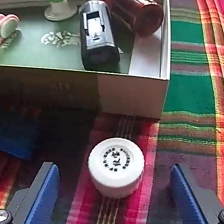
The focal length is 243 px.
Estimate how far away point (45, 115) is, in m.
0.155
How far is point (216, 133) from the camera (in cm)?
14.1
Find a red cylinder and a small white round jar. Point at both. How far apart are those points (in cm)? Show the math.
Red cylinder: pixel (134, 8), depth: about 17.9 cm
Small white round jar: pixel (116, 168), depth: about 11.2 cm
Gap across the image: about 10.7 cm
Depth gap = 17.9 - 11.2 = 6.7 cm
Straight-line distance = sqrt(gap across the image^2 + depth gap^2) = sqrt(10.7^2 + 6.7^2) = 12.6 cm
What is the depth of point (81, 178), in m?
0.129
